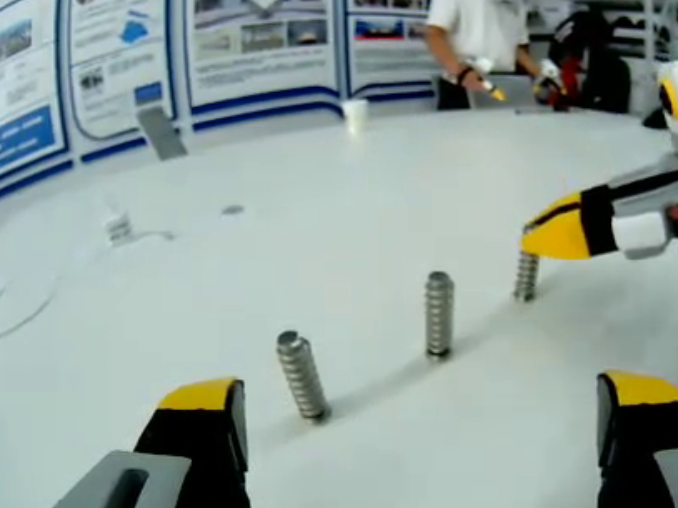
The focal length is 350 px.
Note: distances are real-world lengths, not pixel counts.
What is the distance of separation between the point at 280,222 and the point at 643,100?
2.422 meters

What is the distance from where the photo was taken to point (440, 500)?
12.4 centimetres

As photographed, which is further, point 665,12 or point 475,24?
point 665,12

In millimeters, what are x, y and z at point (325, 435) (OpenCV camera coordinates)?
(-11, 94, 167)

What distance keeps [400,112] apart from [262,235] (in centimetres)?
228.0

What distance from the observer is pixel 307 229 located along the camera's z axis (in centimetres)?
39.4

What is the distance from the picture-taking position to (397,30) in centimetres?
207.3

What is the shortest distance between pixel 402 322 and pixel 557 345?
10.5 centimetres

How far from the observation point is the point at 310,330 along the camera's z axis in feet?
0.798

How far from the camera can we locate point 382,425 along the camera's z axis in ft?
0.549

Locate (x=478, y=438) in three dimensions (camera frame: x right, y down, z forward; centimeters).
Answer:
(6.3, 9.4, 14.8)

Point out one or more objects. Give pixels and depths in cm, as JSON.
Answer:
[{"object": "springs", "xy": [302, 373], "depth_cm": 15.6}]

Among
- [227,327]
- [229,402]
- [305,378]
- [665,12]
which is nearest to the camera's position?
[229,402]

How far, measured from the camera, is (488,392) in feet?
0.562

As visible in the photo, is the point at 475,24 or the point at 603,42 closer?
the point at 475,24

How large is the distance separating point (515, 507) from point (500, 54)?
5.349 ft

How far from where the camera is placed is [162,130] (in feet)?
4.021

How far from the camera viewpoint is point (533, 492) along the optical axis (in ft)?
0.371
